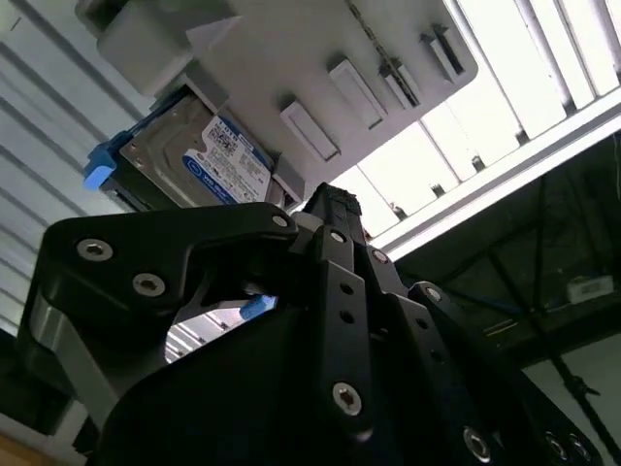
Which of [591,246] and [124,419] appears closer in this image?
[124,419]

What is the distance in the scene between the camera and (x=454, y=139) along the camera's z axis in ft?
1.06

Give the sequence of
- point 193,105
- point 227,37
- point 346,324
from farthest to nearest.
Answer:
point 227,37, point 193,105, point 346,324

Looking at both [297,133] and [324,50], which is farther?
[297,133]

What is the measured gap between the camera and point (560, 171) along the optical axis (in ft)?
3.89

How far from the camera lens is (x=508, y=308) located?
1145 mm

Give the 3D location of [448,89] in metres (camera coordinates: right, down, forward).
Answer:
(0.107, -0.108, 0.294)

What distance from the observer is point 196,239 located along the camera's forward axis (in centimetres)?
8.8

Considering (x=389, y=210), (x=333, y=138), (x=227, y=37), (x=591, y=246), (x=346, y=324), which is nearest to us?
(x=346, y=324)

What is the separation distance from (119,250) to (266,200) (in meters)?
0.19

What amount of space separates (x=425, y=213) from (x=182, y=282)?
31.7 centimetres

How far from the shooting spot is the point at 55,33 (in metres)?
0.28

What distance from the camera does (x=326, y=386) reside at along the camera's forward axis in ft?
0.21

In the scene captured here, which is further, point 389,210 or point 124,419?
point 389,210

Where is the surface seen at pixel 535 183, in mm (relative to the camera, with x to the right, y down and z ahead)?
(712, -152, 1202)

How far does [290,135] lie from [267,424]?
0.28 m

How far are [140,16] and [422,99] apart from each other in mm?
214

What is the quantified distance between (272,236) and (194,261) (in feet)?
0.08

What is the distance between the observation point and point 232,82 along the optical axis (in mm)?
293

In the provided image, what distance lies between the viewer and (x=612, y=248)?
131.6cm

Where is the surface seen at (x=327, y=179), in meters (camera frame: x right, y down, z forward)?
(0.016, -0.045, 0.337)

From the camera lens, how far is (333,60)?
28.4 centimetres

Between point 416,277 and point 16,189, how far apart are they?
126.3 cm
